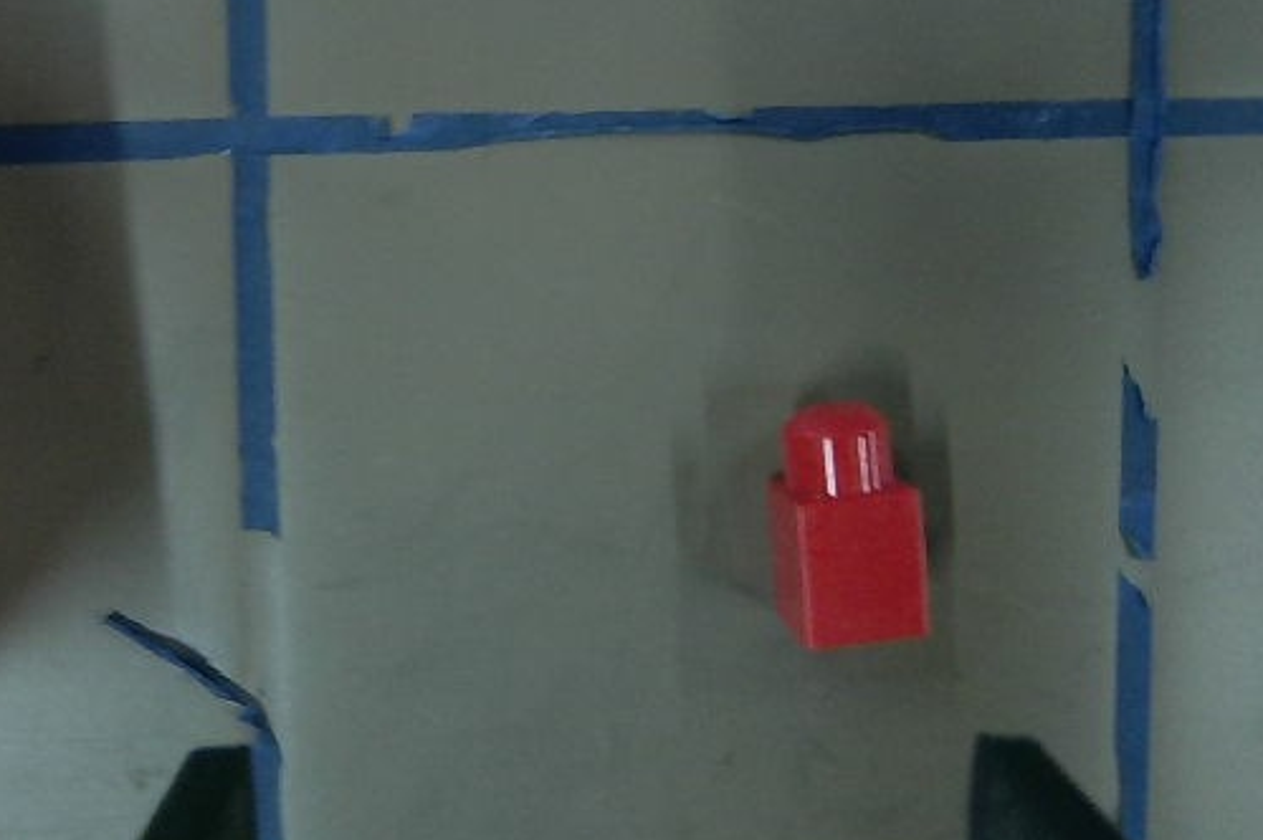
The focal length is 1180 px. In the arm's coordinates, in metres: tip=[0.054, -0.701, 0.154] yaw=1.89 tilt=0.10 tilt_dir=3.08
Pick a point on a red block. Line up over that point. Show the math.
Red block: at (849, 522)
Spot straight below the gripper: (544, 546)
Error right in the image ≈ 0.073 m
Error up in the image ≈ 0.011 m
Image right, in the arm's axes = (cos(yaw), sin(yaw)) = (cos(1.89), sin(1.89)) = (-0.314, 0.949)
Image up, in the arm's axes = (-sin(yaw), cos(yaw)) = (-0.949, -0.314)
Move = error right × image right + error up × image up = 0.073 × (-0.314, 0.949) + 0.011 × (-0.949, -0.314) = (-0.033, 0.066) m
Target = tip + move = (0.054, -0.701) + (-0.033, 0.066) = (0.021, -0.635) m
Length of the move = √((-0.033)² + 0.066²) = 0.074 m
Lined up to begin with (within 0.02 m)? 0.074 ≥ 0.02, so no
